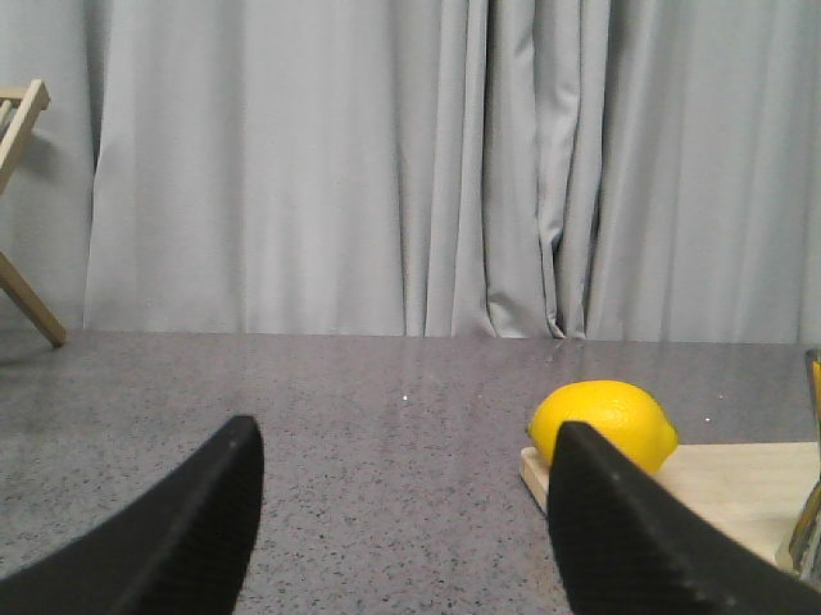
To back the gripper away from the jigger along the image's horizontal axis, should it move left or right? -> Left.
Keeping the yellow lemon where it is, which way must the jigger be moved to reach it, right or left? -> Left.
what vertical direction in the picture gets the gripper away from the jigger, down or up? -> Up.
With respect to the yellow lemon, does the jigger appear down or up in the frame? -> Down.
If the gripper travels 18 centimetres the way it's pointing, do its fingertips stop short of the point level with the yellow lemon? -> Yes.
